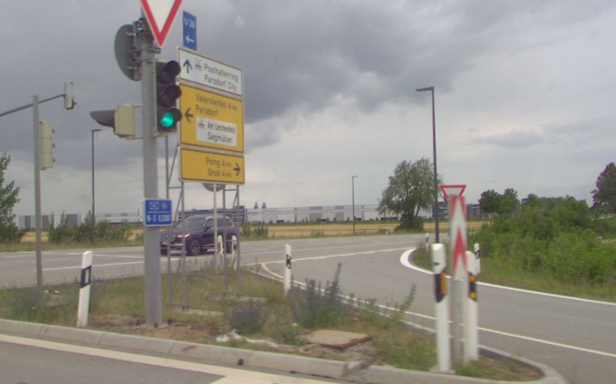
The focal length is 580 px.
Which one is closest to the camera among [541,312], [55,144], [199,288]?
[541,312]

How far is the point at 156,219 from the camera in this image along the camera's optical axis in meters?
7.52

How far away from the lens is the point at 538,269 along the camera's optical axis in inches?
786

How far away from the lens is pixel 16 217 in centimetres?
3711

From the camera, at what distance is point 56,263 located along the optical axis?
759 inches

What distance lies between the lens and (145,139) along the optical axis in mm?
7641

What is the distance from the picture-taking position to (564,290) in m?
15.1

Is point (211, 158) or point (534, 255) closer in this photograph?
point (211, 158)

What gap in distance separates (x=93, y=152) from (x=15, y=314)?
93.1 feet

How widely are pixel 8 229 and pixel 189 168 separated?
1242 inches

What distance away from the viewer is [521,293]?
14628mm

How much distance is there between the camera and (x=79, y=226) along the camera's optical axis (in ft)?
131

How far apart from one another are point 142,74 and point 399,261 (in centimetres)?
1881

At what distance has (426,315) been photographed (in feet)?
30.5

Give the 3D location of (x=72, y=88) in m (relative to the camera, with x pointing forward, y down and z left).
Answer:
(22.26, -4.00, 9.40)

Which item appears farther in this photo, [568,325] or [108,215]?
[108,215]

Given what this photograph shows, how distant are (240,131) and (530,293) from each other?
7.92 meters

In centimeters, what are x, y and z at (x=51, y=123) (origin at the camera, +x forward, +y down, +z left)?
(1140, -137, 528)

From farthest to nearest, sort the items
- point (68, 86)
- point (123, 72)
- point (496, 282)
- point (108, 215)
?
1. point (108, 215)
2. point (68, 86)
3. point (496, 282)
4. point (123, 72)

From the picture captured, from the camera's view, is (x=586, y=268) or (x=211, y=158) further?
(x=586, y=268)

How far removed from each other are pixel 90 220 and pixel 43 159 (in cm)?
3106

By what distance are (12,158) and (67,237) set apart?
6318mm

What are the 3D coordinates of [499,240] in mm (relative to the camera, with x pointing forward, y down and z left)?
(29086, 2244, -8872)
